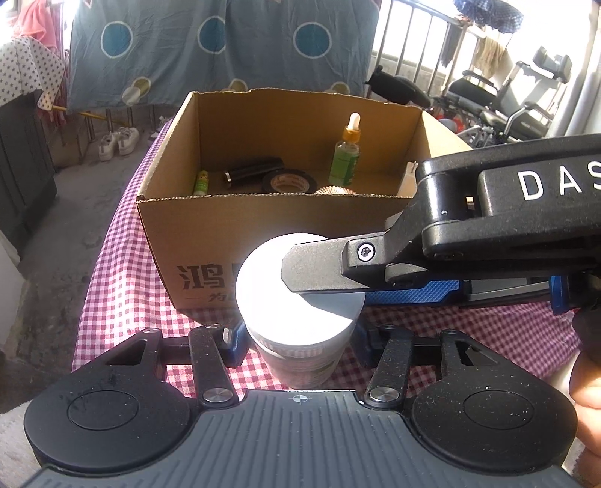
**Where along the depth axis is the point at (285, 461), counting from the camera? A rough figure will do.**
Roughly 4 centimeters from the viewpoint.

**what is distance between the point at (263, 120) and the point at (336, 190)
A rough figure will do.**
It comes to 12 centimeters.

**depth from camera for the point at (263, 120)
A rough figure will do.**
About 29 centimeters from the camera.

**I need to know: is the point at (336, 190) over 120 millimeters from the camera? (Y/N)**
Y.

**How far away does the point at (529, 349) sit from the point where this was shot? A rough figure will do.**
The depth is 20 centimeters.

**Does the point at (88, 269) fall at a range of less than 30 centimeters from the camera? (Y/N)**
N.

